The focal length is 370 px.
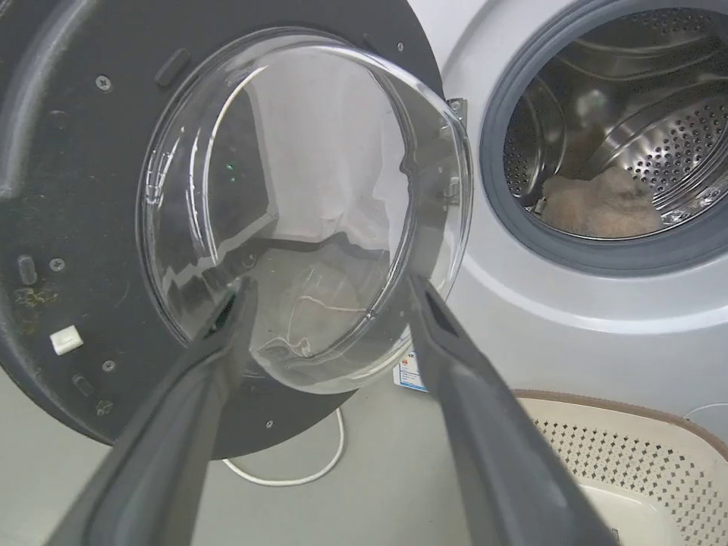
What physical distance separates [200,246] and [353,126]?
0.149 m

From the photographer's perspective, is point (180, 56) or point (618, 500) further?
point (618, 500)

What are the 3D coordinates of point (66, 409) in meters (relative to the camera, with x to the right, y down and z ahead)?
(-0.189, 0.088, 0.219)

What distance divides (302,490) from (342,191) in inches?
21.19

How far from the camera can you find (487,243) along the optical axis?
563 mm

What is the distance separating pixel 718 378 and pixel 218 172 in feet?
2.206

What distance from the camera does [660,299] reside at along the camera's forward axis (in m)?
0.510

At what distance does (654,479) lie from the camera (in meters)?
0.542

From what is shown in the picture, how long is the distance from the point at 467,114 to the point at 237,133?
34.7 centimetres

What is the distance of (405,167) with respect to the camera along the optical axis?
32.9 cm

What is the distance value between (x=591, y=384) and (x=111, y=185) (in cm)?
67.0

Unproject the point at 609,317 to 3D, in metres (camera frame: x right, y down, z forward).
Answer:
(0.347, 0.063, 0.546)

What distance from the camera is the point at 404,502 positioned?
0.588 metres

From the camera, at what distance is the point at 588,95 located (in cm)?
73.9

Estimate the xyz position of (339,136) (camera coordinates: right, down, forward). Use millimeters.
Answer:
(-19, -106, 286)

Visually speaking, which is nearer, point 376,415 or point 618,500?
point 618,500

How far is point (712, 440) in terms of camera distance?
1.548 feet

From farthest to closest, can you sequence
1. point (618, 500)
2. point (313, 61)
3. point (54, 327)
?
point (618, 500), point (313, 61), point (54, 327)

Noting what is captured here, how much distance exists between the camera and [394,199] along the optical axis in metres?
0.335

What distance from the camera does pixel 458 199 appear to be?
0.341m

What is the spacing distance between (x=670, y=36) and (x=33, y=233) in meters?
0.886

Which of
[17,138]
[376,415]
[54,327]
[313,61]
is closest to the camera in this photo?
[17,138]

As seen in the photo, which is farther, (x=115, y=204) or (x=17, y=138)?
(x=115, y=204)
